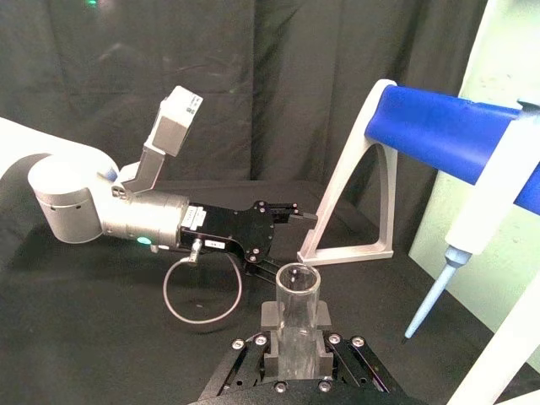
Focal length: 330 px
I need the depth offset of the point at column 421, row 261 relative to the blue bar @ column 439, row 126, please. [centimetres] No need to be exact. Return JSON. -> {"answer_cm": 61}
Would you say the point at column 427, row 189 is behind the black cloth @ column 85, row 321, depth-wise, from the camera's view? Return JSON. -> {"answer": true}
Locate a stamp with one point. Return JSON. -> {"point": null}
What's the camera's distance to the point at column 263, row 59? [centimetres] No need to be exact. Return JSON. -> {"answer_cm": 72}
